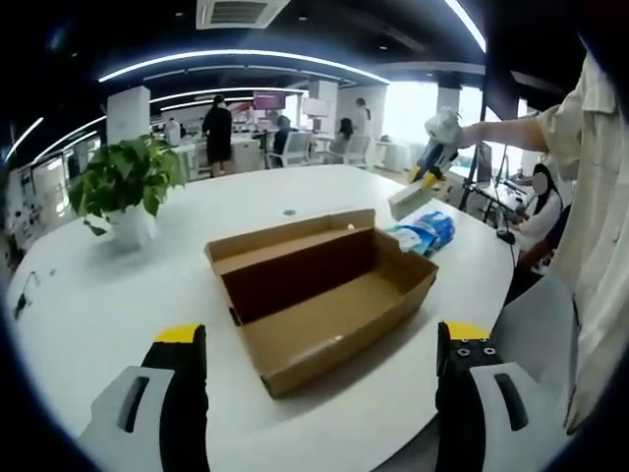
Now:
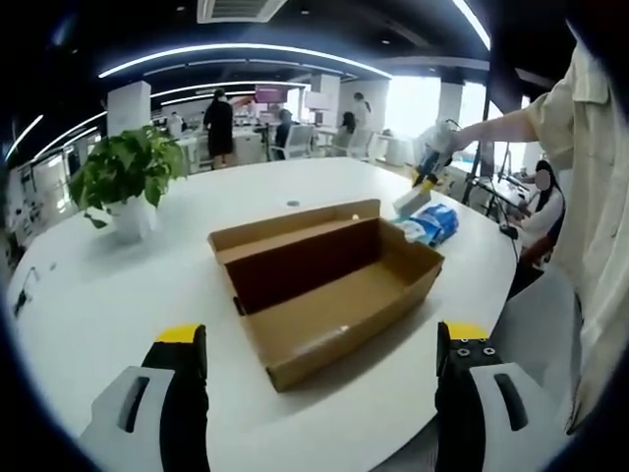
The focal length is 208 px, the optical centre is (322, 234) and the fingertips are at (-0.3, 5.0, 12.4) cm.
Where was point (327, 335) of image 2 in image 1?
[321, 344]
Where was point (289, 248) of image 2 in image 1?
[285, 258]
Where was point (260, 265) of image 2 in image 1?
[256, 276]
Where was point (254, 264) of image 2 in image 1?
[249, 274]
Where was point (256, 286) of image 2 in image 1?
[252, 296]
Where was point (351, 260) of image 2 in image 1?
[346, 269]
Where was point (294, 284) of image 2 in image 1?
[289, 294]
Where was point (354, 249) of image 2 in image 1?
[349, 259]
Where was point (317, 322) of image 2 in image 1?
[312, 332]
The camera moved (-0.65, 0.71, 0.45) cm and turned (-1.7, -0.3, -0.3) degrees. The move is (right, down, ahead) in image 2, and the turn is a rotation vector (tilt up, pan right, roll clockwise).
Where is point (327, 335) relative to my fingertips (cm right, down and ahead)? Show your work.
Same point in image 1: (321, 344)
Lens distortion: small
With the camera's turn undone = (321, 344) rotated by (1.7, 0.3, 0.3) degrees = (322, 336)
Parallax in x = 322 - 327 = -5 px, too small to triangulate
Estimated depth: about 26.2 cm
Right of the camera: about 0.7 cm
Down from the camera: about 13.8 cm
Offset = (right, down, depth) - fingertips = (0.7, 13.8, 26.2) - (-0.3, 5.0, 12.4) = (1.0, 8.8, 13.8) cm
Would closing now pinch that exact spot? no
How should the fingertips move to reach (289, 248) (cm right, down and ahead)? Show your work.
Same point in image 1: (285, 258)
Lens distortion: small
With the camera's turn undone = (285, 258) rotated by (1.7, 0.3, 0.3) degrees = (286, 252)
Parallax in y = 252 - 248 = 4 px, too small to triangulate
Estimated depth: about 29.7 cm
Right of the camera = (x - centre x) * depth / focal length = (289 - 322) * 29.7 / 208 = -4.7 cm
Down from the camera = (y - centre y) * depth / focal length = (248 - 234) * 29.7 / 208 = 2.0 cm
Offset = (right, down, depth) - fingertips = (-4.7, 2.0, 29.7) - (-0.3, 5.0, 12.4) = (-4.4, -3.0, 17.3) cm
Would closing now pinch that exact spot? no
